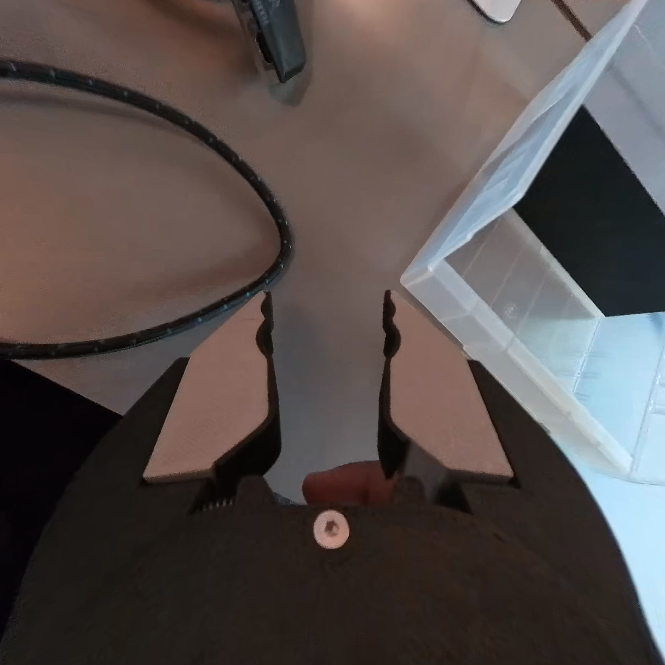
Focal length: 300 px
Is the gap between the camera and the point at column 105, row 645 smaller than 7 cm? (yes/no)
yes
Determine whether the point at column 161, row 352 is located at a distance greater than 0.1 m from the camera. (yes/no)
yes
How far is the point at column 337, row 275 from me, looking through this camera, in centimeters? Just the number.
20.0
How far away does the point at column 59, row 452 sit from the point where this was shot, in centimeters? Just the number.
17.0
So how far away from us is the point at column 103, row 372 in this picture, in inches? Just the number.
5.8
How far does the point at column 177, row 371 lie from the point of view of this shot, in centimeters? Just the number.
8.7
